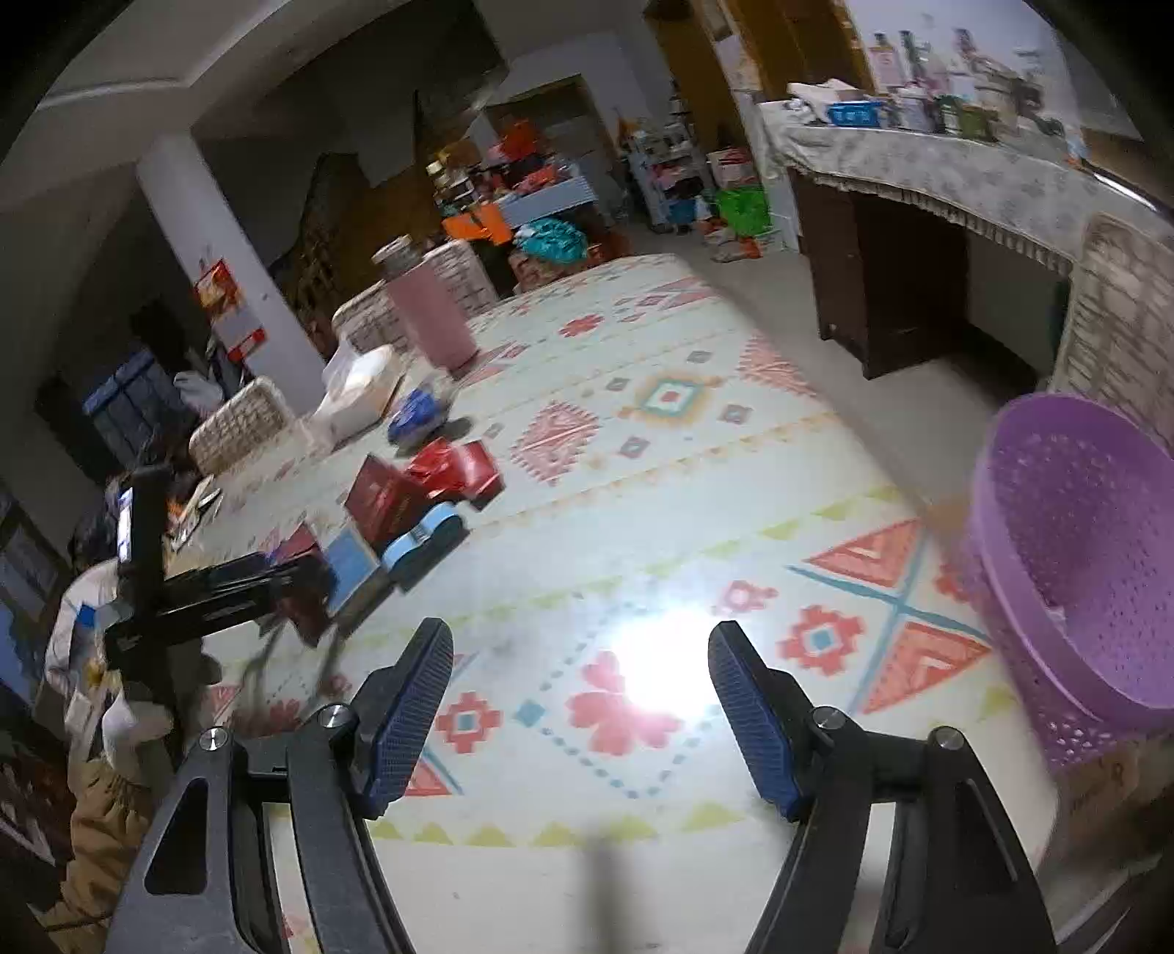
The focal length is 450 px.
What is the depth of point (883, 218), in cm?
92.6
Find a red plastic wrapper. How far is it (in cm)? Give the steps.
Location: (454, 472)
Edges: (431, 498), (484, 448)
Size in pixels = √((484 − 431)² + (498 − 448)²) = 73 px
Real size ≈ 5.6 cm
Depth = focal length × real size / size in pixels = 450 × 5.6 / 73 = 34.5 cm
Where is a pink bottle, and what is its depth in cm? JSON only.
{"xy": [434, 319], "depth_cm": 50.6}
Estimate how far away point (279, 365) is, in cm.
245.7
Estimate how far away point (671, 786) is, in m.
0.15
